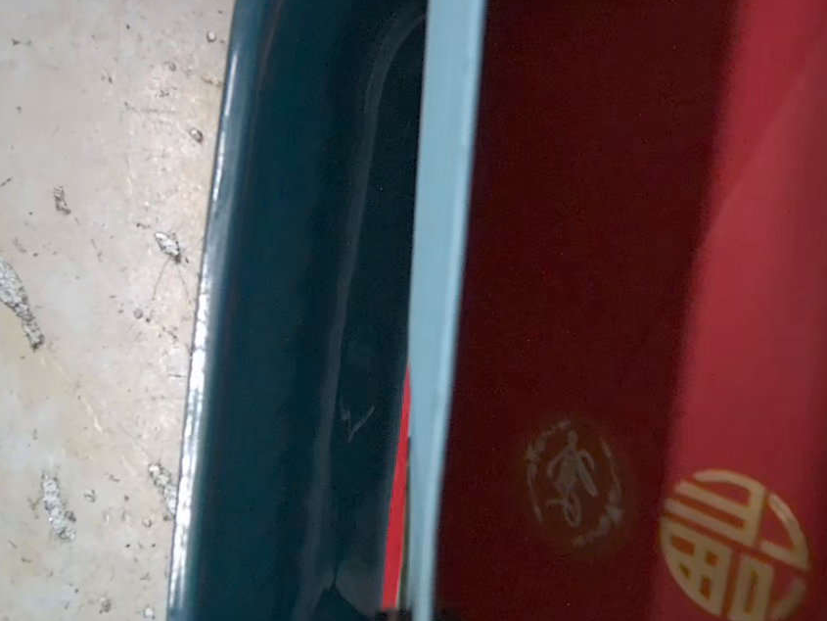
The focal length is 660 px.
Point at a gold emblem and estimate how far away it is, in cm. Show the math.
Position in the image: (729, 549)
Edges: (678, 583), (793, 514)
Size in pixels = sqrt((793 - 678)^2 + (583 - 514)^2) = 134 px
Physical size ≈ 2.3 cm
Depth = focal length * physical size / size in pixels = 660 * 2.3 / 134 = 11.3 cm
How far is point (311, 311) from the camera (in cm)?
17.3
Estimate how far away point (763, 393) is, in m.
0.110
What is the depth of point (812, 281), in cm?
10.5
